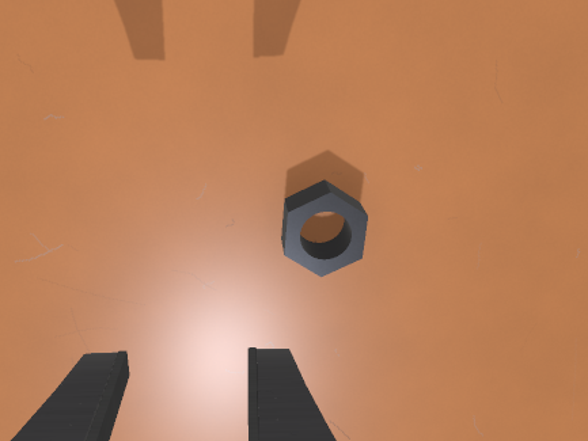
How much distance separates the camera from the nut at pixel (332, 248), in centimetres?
Estimated at 19.3 centimetres.
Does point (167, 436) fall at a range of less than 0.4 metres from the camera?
Yep
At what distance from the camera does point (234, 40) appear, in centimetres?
Close to 17.2 centimetres.
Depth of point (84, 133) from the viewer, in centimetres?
Close to 17.8 centimetres.
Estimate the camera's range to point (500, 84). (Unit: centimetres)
It's 18.5 centimetres away.
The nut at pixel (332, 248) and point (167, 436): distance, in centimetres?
The distance is about 10.3 centimetres.
